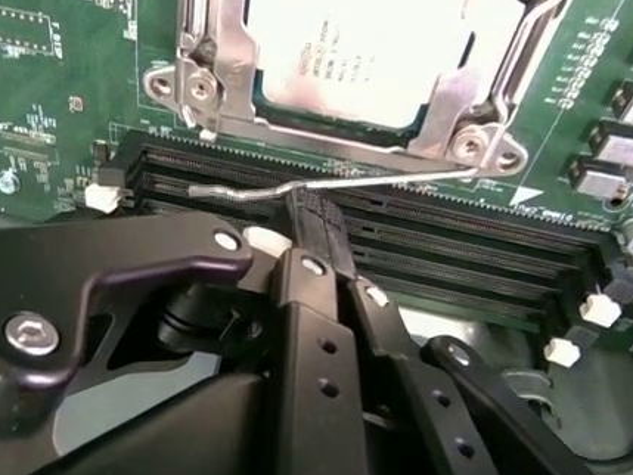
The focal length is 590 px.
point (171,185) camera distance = 17.1 centimetres.
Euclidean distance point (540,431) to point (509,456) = 0.9 centimetres.
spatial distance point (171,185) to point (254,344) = 7.9 centimetres.
